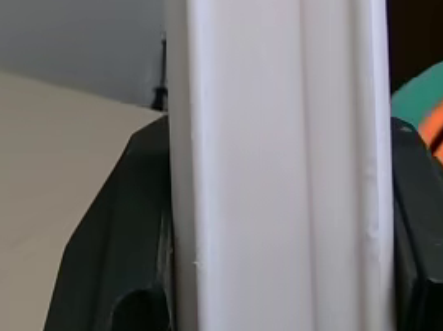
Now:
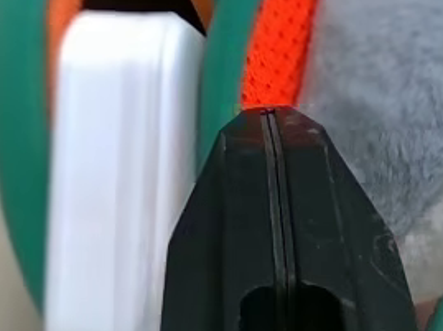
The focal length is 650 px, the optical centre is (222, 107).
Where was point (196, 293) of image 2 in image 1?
on the gripper
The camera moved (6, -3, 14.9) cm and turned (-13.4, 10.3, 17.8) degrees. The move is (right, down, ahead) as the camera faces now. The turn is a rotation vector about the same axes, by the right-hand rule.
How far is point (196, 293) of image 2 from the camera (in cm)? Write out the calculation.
In image 1: it moves with the camera, so can't triangulate
Estimated depth ~ 8.0 cm
